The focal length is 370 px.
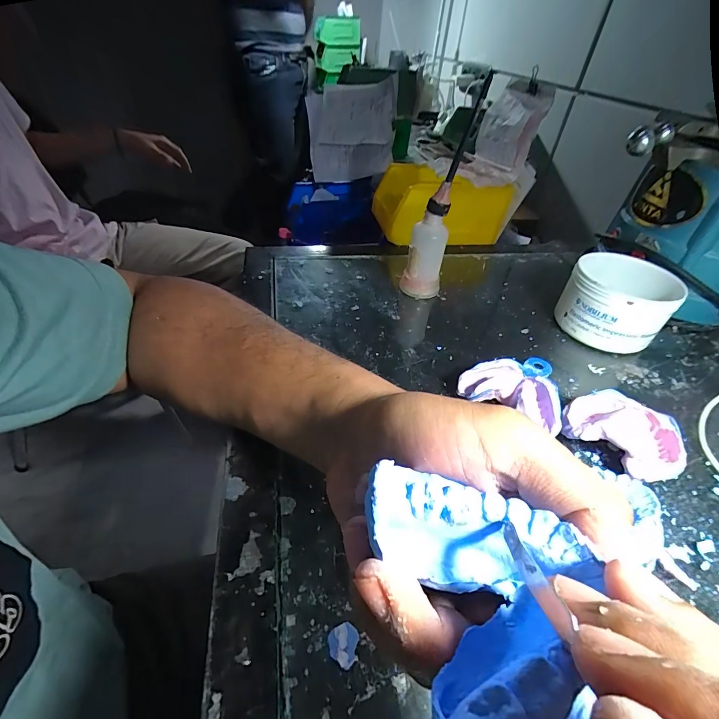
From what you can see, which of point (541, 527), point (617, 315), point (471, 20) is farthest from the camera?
point (471, 20)

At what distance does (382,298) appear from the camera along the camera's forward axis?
398 millimetres

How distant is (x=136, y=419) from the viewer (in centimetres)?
120.9

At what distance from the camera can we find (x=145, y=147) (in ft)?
3.516

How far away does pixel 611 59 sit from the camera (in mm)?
705

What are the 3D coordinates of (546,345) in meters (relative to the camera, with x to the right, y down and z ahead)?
(0.182, -0.013, 0.359)

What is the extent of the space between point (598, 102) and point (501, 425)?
3.110 ft

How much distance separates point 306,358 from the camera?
197 mm

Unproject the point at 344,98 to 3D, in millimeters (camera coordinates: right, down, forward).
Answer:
(-26, -462, 654)

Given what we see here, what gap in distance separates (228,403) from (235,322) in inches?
2.02

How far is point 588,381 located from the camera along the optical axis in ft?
1.062

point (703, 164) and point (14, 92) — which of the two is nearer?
point (703, 164)

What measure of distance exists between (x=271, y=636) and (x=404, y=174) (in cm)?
54.4

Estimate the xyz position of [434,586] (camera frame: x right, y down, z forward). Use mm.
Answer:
(22, 67, 109)

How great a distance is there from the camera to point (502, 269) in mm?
466

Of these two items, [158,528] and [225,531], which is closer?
[225,531]

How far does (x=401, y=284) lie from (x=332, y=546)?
28.4cm

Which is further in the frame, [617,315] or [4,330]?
[617,315]

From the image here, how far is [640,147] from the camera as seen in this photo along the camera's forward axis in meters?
0.343

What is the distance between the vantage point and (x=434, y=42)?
3.824 ft

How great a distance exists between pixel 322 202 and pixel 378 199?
0.501 feet

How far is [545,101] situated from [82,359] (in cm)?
53.3

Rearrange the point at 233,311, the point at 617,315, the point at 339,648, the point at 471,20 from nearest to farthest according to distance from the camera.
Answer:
the point at 339,648 → the point at 233,311 → the point at 617,315 → the point at 471,20
